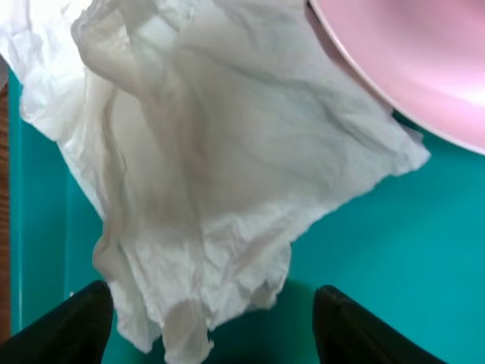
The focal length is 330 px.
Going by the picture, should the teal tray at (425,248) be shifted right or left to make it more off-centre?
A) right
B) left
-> A)
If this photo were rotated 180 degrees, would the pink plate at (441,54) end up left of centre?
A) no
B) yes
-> B)
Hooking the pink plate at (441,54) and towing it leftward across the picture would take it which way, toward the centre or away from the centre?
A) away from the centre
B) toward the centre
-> B)
